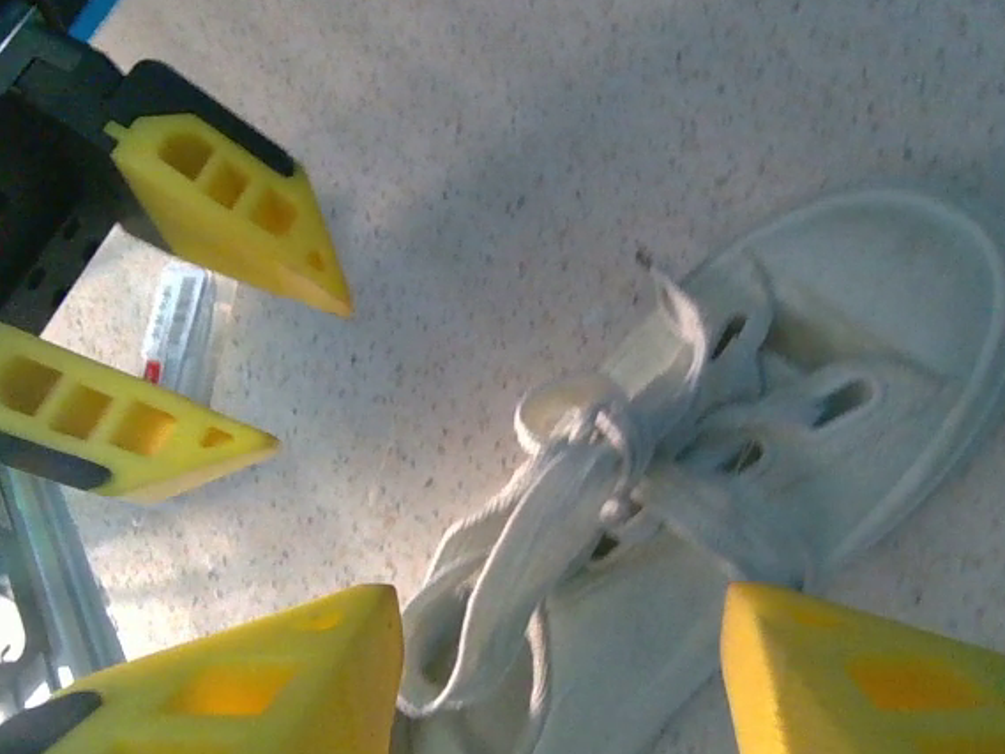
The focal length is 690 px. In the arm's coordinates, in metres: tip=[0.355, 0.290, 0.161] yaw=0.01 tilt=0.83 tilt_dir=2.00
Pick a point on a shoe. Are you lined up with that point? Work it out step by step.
Shoe: at (804, 385)
Where the gripper would land, going straight down: (705, 592)
Gap right in the image ≈ 0.028 m
Gap up in the image ≈ 0.051 m
Image right, in the arm's axes = (cos(yaw), sin(yaw)) = (cos(0.01), sin(0.01)) = (1.000, 0.010)
Image up, in the arm's axes = (-sin(yaw), cos(yaw)) = (-0.010, 1.000)
Move = gap right · image right + gap up · image up = 0.028 · (1.000, 0.010) + 0.051 · (-0.010, 1.000) = (0.027, 0.051) m
Goal = tip + move = (0.355, 0.290) + (0.027, 0.051) = (0.382, 0.341) m
Distance to move = √(0.027² + 0.051²) = 0.058 m
Lined up (within 0.02 m)? 0.058 ≥ 0.02, so no
